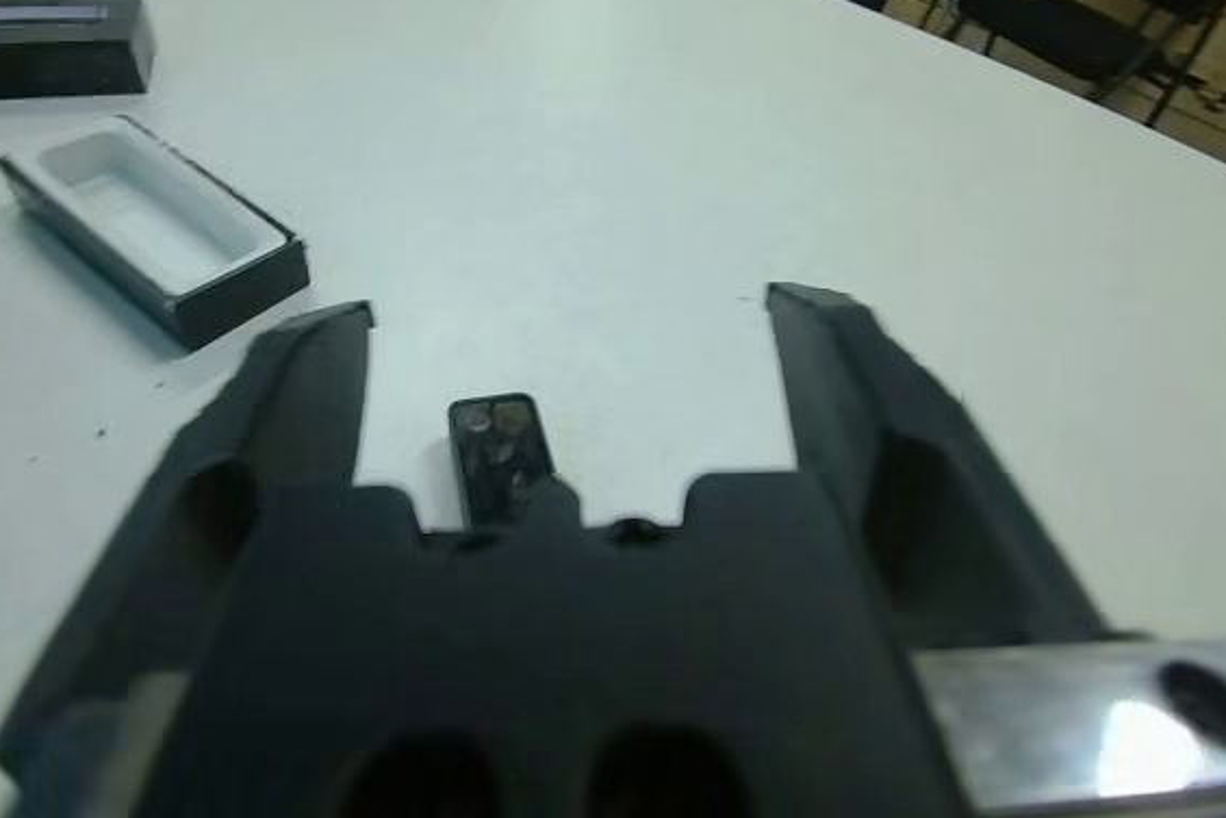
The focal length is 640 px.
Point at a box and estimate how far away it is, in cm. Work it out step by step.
Pixel: (176, 239)
Edge pixels: (104, 276), (198, 168)
Apparent size = sqrt((198 - 104)**2 + (276 - 168)**2) = 143 px
Real size ~ 5.0 cm
Depth = focal length * real size / apparent size = 640 * 5.0 / 143 = 22.4 cm
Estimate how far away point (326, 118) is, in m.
0.308
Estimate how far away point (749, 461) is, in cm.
21.3
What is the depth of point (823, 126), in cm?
38.0
